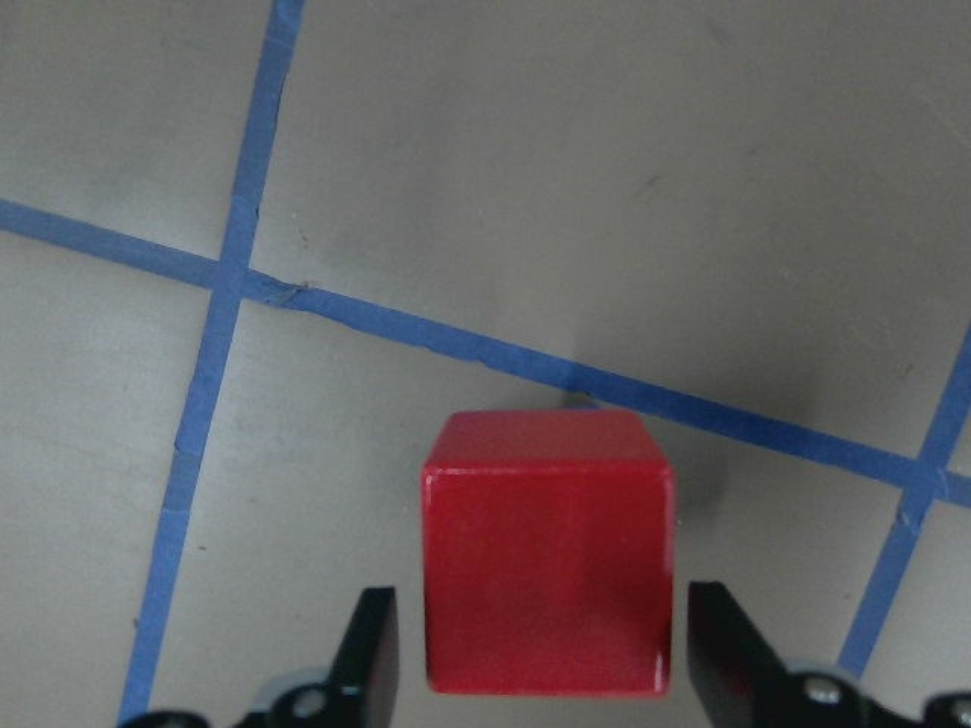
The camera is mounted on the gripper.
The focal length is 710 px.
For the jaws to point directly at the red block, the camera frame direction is up.
